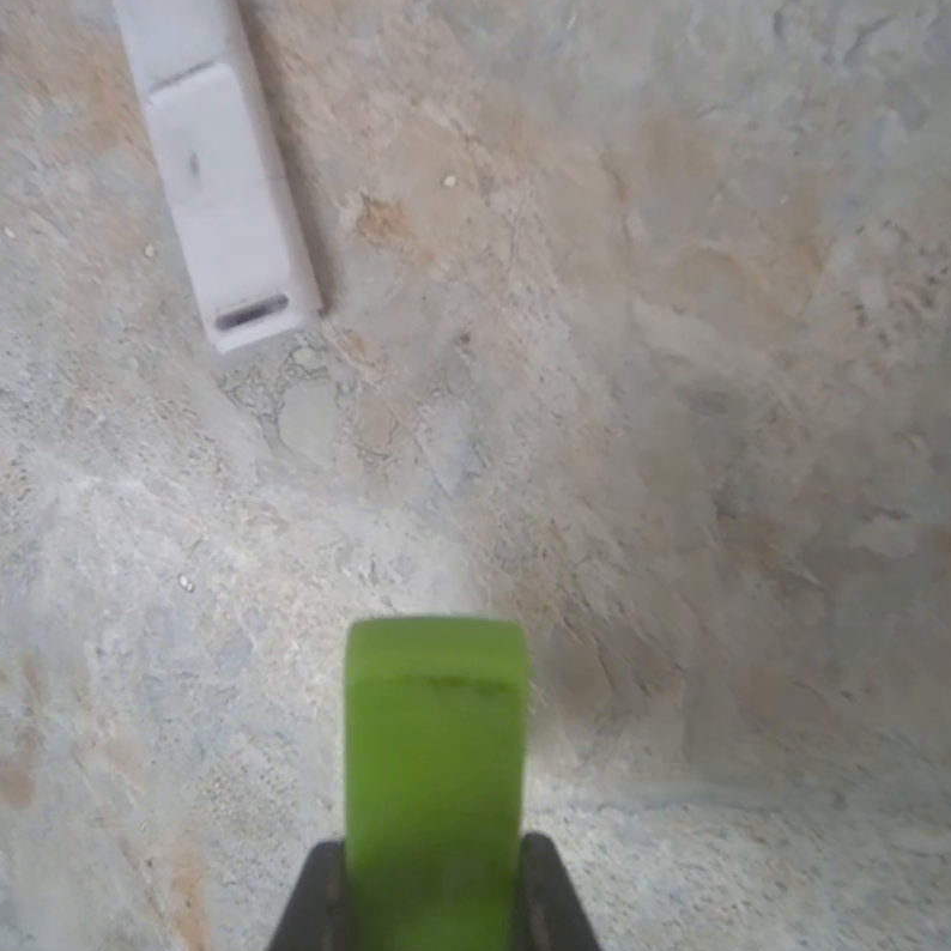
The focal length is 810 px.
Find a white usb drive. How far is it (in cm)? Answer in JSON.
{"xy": [185, 48], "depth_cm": 12.3}
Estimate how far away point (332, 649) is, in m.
0.14
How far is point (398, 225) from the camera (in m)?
0.13
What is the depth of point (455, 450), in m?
0.13
